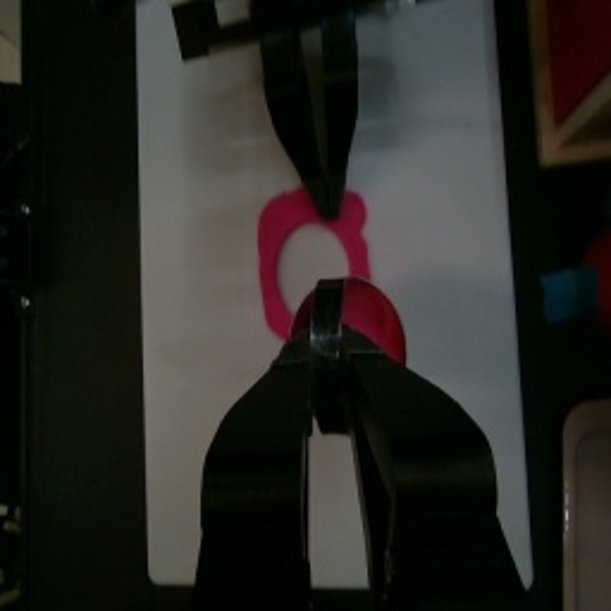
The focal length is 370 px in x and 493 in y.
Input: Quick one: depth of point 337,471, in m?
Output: 0.242
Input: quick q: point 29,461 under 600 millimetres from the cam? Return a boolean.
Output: true
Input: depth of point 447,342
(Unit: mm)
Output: 233
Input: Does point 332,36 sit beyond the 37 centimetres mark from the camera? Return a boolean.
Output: false
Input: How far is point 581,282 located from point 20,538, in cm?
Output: 40.7
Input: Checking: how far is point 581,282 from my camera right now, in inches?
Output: 8.4
